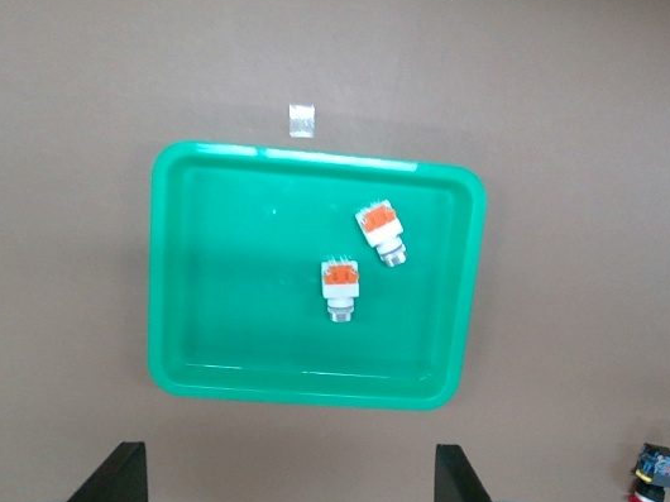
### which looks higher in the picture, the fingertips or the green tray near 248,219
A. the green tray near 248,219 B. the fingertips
A. the green tray near 248,219

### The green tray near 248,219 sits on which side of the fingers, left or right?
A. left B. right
A. left

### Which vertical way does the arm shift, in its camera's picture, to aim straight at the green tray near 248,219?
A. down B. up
B. up

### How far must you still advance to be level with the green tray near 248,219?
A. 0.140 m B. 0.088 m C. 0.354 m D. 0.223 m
C. 0.354 m

